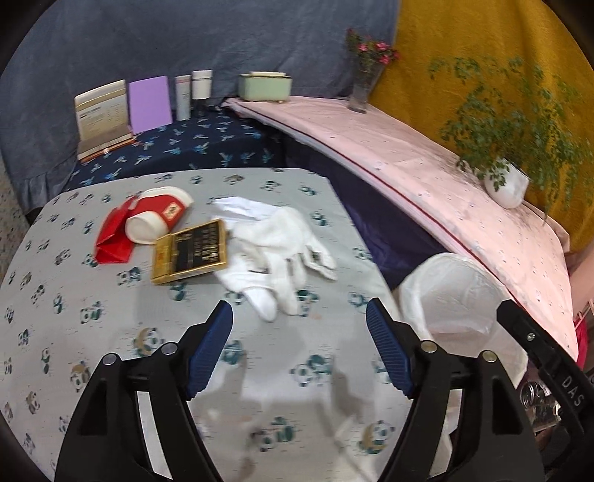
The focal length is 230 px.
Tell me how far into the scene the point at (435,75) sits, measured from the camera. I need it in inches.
25.6
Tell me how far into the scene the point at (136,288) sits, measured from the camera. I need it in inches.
8.2
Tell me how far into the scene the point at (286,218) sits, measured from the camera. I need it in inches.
9.5
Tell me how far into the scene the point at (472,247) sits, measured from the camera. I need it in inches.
12.1
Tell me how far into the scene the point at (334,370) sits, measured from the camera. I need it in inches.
7.2
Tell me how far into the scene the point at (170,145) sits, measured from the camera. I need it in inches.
21.6
